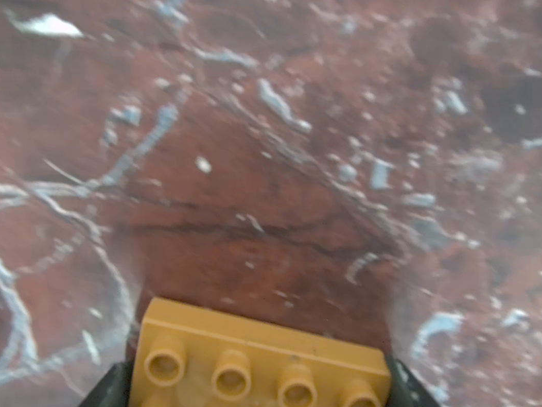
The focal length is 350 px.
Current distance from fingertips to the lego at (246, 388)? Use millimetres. Around 15 mm, I'd say.
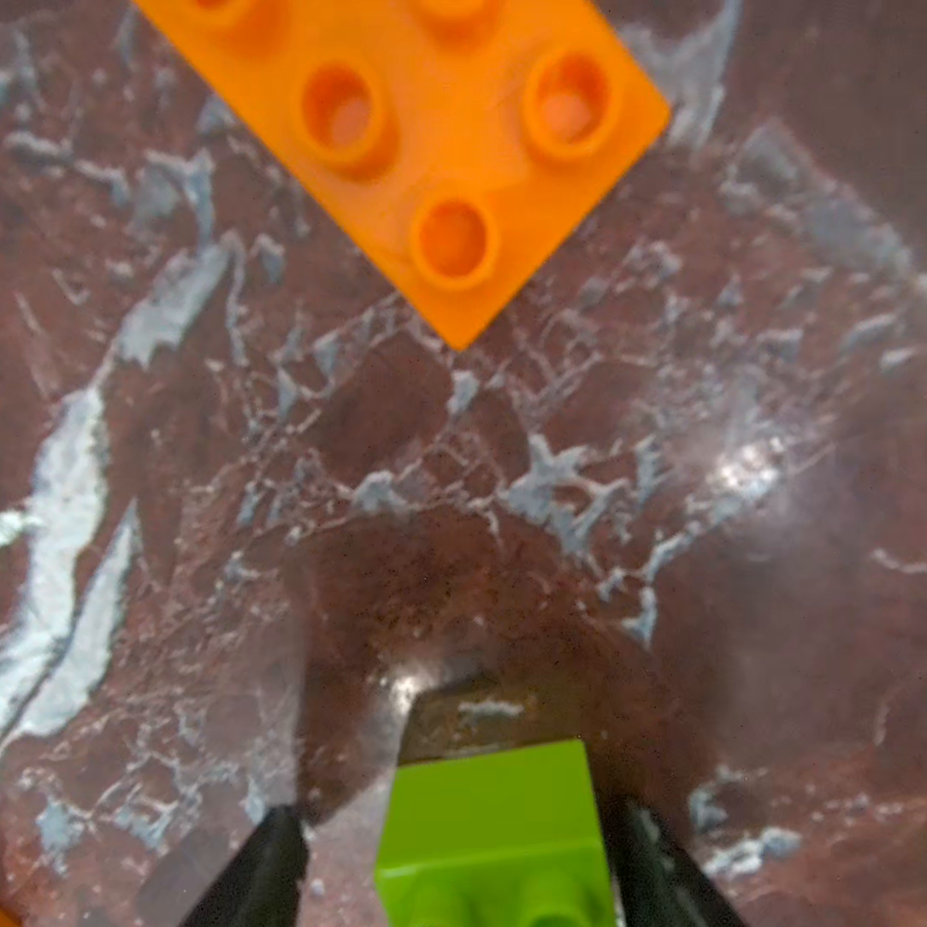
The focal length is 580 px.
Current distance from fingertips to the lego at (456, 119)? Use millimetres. Around 95 mm, I'd say.
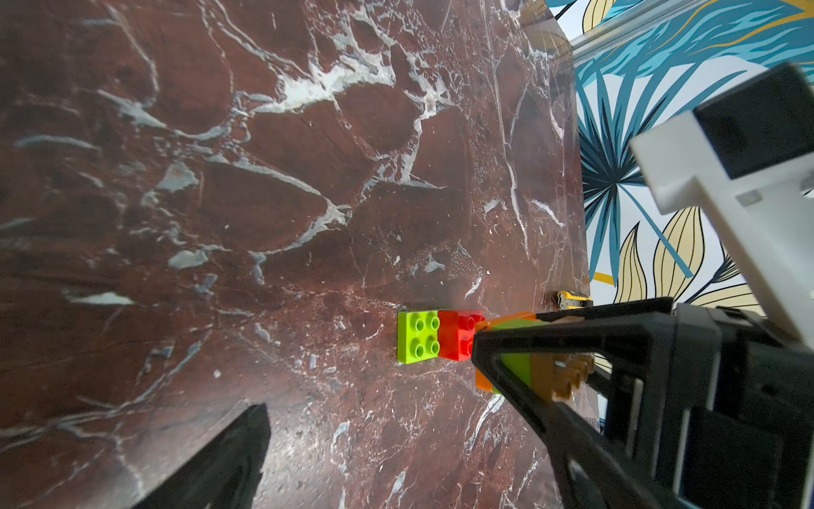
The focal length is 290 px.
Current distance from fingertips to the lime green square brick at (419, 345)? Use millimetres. Around 98 mm, I'd say.
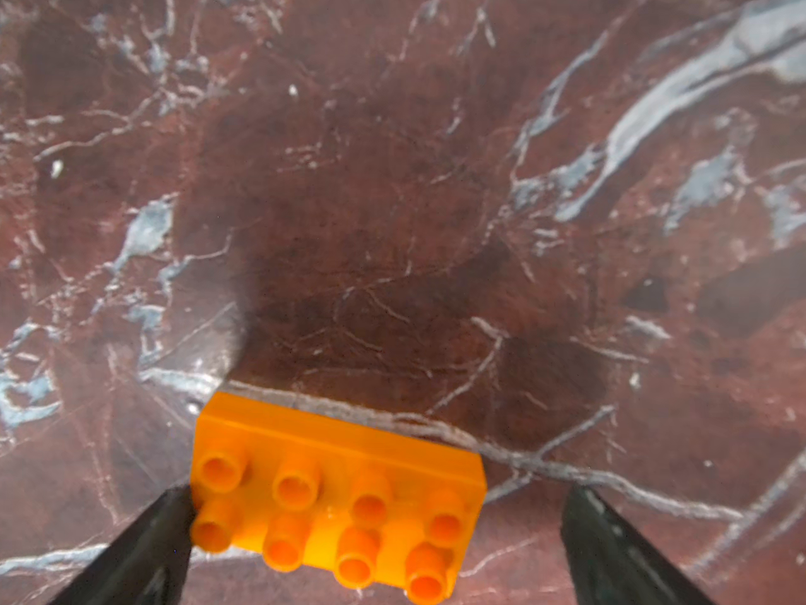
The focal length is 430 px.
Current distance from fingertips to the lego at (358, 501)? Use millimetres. Around 7 mm, I'd say.
